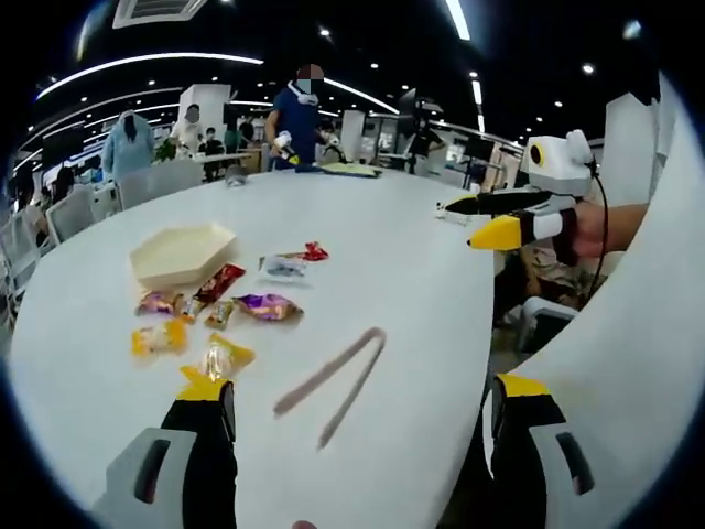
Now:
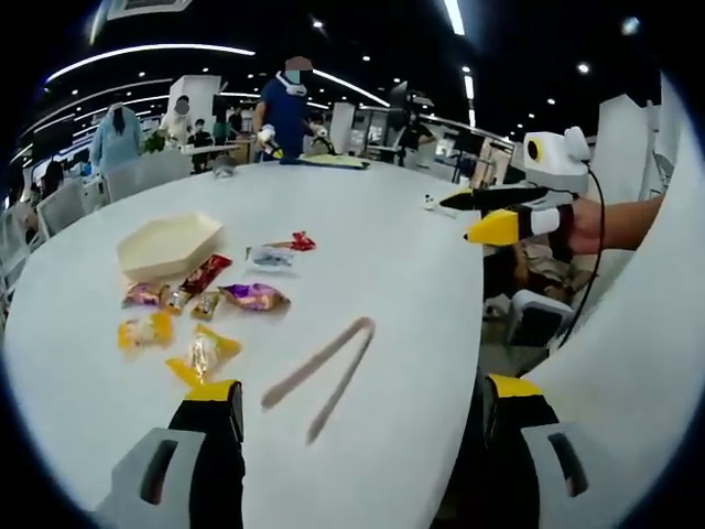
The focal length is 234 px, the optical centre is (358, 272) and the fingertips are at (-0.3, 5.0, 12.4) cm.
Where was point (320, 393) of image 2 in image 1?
[332, 400]
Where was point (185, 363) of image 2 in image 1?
[199, 371]
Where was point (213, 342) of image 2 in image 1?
[227, 350]
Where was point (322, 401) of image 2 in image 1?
[334, 408]
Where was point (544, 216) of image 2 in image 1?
[547, 221]
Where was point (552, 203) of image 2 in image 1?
[555, 207]
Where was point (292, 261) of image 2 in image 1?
[305, 272]
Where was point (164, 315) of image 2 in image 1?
[178, 323]
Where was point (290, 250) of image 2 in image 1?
[302, 261]
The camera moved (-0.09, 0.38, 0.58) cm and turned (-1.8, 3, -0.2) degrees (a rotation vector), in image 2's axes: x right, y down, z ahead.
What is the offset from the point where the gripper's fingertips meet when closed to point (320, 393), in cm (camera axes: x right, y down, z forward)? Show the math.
In image 1: (332, 400)
Lens distortion: too large to triangulate
Depth ≈ 18.0 cm
Right of the camera ≈ -3.2 cm
Down from the camera ≈ 10.3 cm
From the fingertips = (right, down, depth) − fingertips = (-3.2, 10.3, 18.0) − (-0.3, 5.0, 12.4) = (-2.9, 5.3, 5.6) cm
Would closing now pinch that exact spot? no
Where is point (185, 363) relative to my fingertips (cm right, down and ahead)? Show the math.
In image 1: (199, 371)
Lens distortion: too large to triangulate
Depth ≈ 15.1 cm
Right of the camera ≈ -15.1 cm
Down from the camera ≈ 7.9 cm
From the fingertips = (right, down, depth) − fingertips = (-15.1, 7.9, 15.1) − (-0.3, 5.0, 12.4) = (-14.8, 2.9, 2.7) cm
Would closing now pinch that exact spot? no
